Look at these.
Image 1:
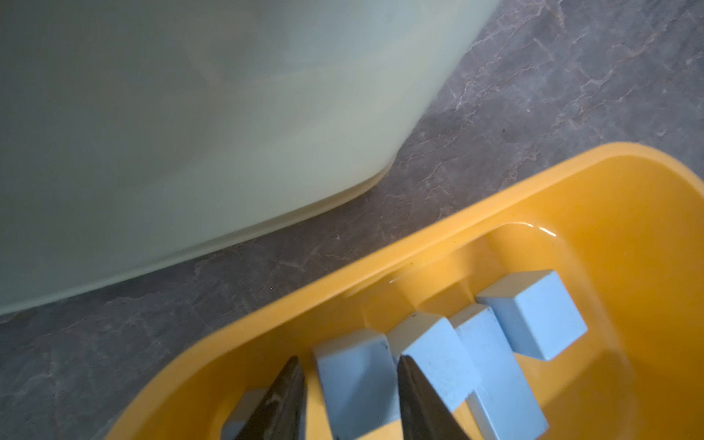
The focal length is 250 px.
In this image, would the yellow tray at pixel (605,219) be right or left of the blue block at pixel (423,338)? right
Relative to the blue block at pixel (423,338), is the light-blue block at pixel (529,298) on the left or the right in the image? right
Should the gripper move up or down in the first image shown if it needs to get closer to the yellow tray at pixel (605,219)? up
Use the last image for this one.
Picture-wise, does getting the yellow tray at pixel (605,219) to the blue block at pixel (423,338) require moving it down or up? down
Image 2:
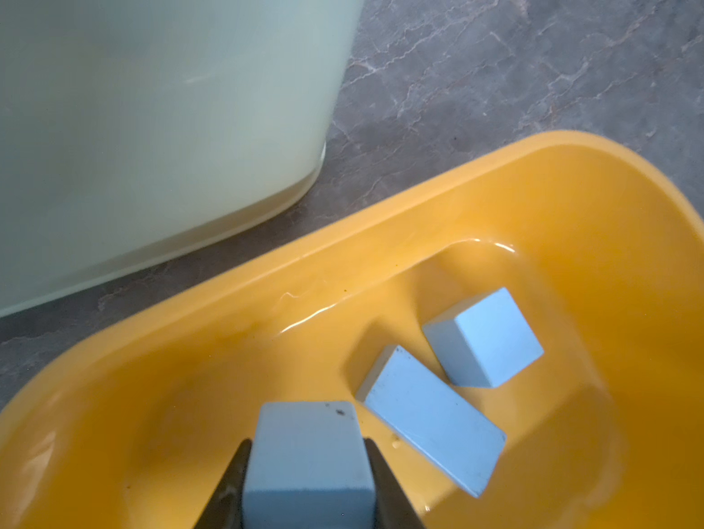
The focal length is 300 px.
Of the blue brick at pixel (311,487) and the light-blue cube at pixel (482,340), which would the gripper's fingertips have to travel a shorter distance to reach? blue brick
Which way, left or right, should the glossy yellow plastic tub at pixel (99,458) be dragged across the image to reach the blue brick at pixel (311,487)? right
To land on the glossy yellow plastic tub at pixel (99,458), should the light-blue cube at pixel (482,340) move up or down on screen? down
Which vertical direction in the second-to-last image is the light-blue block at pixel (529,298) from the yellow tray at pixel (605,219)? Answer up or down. down
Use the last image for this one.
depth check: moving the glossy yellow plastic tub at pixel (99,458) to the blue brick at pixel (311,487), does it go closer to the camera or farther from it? closer
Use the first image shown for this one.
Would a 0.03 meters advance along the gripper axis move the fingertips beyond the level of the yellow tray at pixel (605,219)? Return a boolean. false
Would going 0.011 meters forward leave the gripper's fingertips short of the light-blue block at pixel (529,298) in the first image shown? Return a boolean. true
